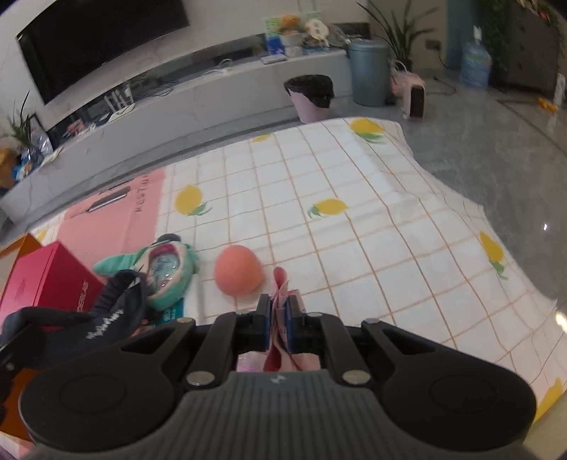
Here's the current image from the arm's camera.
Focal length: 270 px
Q1. The pink board @ (x=117, y=209) is where the peach ball has to end up. Which way does it move, left or right?
A1. left

Q2. The teal plush is the goal; which way does the pink board @ (x=117, y=209) move relative to the camera: farther or closer?
A2. closer

Q3. Would you say the peach ball is wider than 7 centimetres? True or false?
A3. false

Q4. If we moved the teal plush instead of the camera, which way sideways would it need to go to be horizontally centred in the photo?
A4. right

Q5. to bring the pink board @ (x=117, y=209) to the peach ball, closer to camera or farther from camera?
A5. closer

